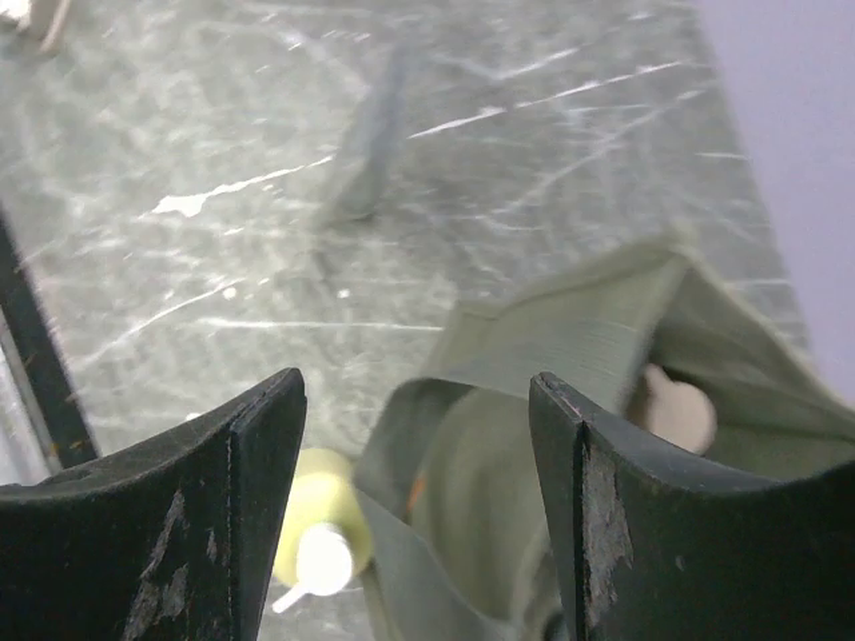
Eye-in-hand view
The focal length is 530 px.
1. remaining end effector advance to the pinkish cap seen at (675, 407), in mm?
~86 millimetres
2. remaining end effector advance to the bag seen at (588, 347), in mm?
~39 millimetres
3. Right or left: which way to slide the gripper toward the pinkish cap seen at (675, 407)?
Right
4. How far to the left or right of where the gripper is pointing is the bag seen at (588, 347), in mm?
Right 62 millimetres
